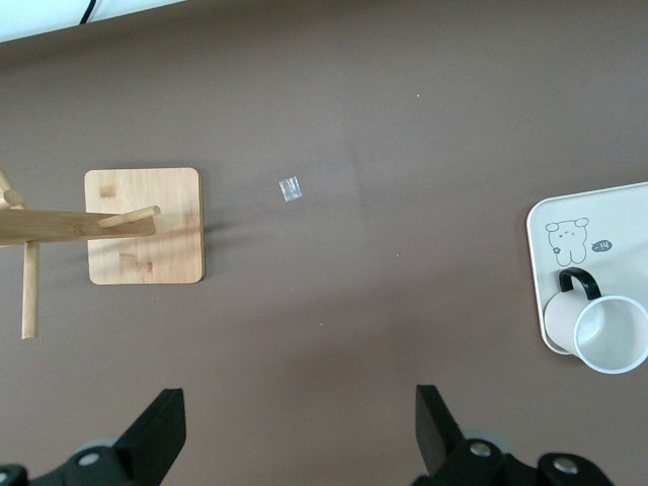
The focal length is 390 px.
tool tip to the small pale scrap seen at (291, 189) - 40.3 centimeters.
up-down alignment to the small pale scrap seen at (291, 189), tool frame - Up by 10.8 centimeters.
